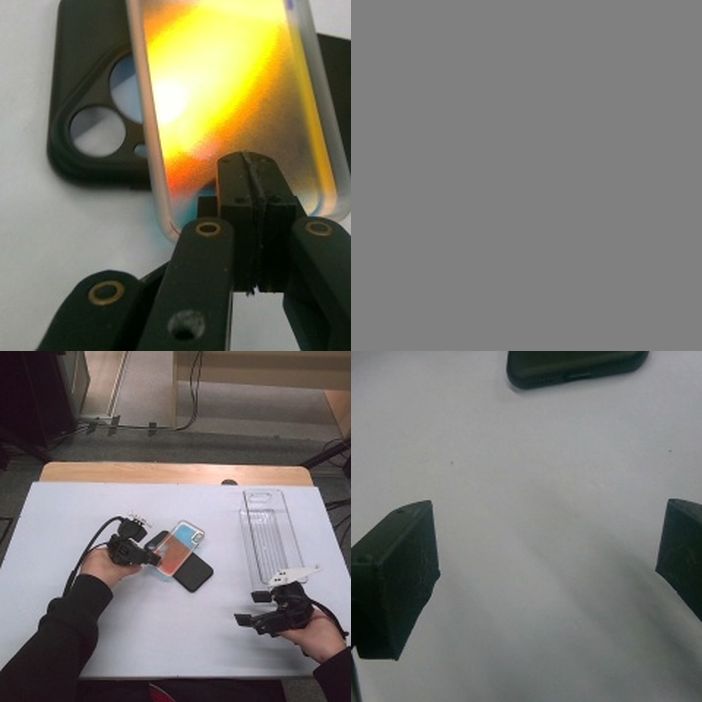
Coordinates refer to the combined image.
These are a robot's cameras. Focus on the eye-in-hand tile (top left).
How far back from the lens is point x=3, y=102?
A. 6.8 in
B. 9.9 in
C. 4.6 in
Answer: C. 4.6 in
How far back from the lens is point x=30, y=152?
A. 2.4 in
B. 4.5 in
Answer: B. 4.5 in
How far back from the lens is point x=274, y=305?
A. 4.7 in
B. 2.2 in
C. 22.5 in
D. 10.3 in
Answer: A. 4.7 in
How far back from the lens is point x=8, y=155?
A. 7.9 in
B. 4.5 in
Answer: B. 4.5 in
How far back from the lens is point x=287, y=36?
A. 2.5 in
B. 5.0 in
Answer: B. 5.0 in
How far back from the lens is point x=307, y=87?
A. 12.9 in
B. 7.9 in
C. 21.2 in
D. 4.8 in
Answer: D. 4.8 in
